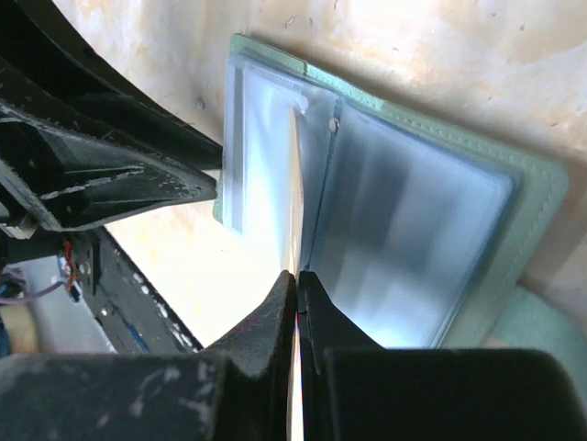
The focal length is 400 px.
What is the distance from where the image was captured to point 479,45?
4.71 inches

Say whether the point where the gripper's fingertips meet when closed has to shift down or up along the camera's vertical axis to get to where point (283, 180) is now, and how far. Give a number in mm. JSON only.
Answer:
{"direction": "up", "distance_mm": 38}

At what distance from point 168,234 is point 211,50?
0.454ft

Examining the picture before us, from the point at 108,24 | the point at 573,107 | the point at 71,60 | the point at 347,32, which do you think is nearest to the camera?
the point at 573,107

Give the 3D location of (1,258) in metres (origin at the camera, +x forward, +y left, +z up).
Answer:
(0.413, 0.297, -0.039)

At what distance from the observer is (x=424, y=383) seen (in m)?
0.031

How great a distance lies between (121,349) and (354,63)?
36.7cm

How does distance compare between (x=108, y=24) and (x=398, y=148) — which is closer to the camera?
(x=398, y=148)

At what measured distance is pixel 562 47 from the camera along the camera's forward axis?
0.342 feet

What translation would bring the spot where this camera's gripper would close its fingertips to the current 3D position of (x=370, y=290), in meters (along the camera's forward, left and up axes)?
(0.007, -0.028, -0.006)

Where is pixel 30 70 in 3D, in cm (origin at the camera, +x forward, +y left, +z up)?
(18.3, 11.9, 6.8)

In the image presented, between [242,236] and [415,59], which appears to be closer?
[415,59]

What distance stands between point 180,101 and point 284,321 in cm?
19.9

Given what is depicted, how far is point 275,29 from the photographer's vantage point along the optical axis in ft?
0.598

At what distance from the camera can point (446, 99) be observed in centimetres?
13.0

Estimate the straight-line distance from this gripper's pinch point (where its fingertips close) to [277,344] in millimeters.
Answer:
69

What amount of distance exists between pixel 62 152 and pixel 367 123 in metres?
0.140

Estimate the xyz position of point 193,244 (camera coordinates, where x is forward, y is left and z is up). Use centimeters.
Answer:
(27.5, 6.8, -1.7)

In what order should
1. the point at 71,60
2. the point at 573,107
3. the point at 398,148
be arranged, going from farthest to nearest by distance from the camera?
the point at 71,60, the point at 398,148, the point at 573,107

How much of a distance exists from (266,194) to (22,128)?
0.356 ft

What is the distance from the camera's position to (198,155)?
211 millimetres

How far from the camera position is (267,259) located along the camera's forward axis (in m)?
0.205

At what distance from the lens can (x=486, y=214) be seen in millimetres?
117

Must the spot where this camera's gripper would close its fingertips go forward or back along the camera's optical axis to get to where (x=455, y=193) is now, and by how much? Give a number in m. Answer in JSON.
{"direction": "back", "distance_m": 0.026}

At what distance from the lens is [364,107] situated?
5.74 inches

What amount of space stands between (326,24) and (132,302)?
31.0 centimetres

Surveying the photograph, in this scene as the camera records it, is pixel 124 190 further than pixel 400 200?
Yes
